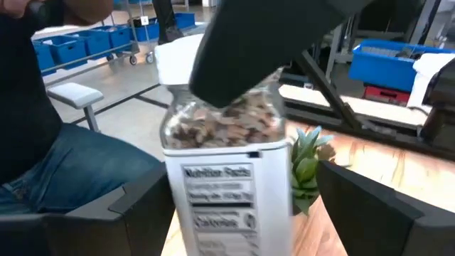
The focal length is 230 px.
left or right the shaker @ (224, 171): left
